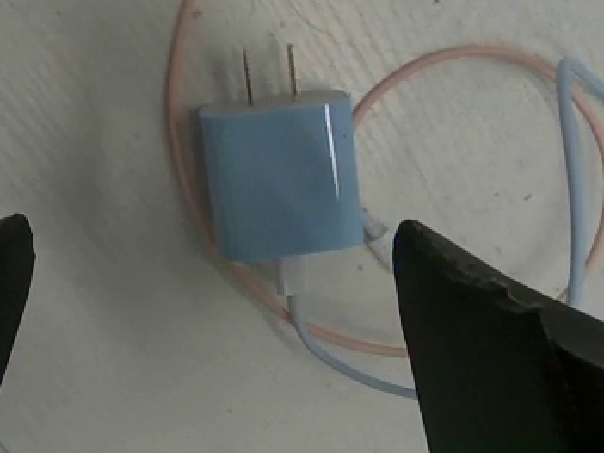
Distance of the plug from the gripper fingertips? (in cm)
4.0 cm.
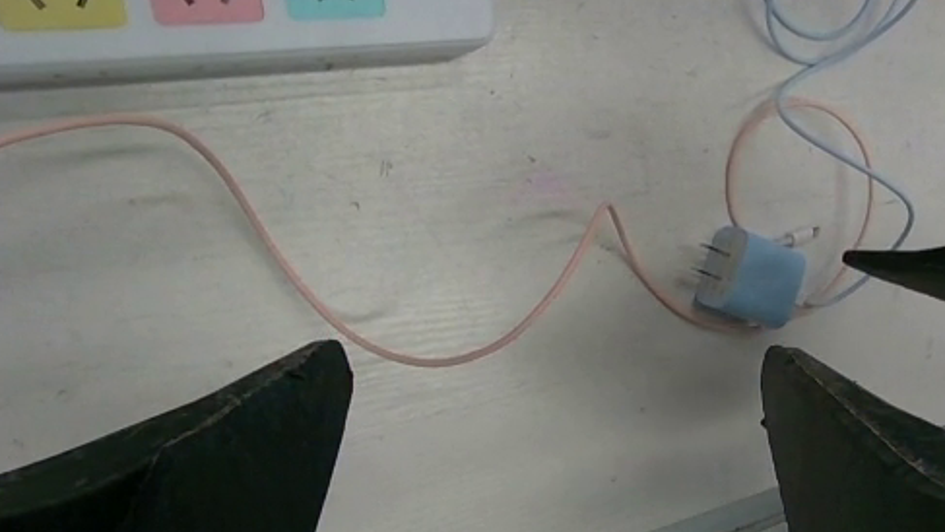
Distance of the plug at <751, 274> from the gripper fingertips? (in cm)
24.6 cm.
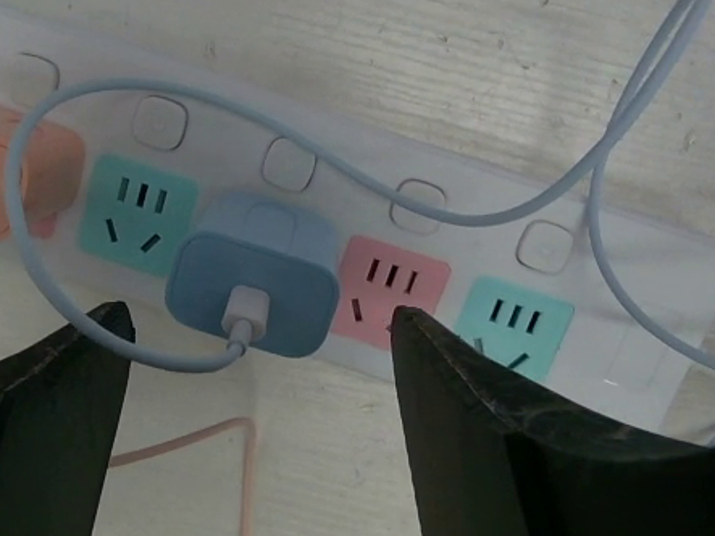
Distance of the power strip from the gripper fingertips? (in cm)
9.4 cm.
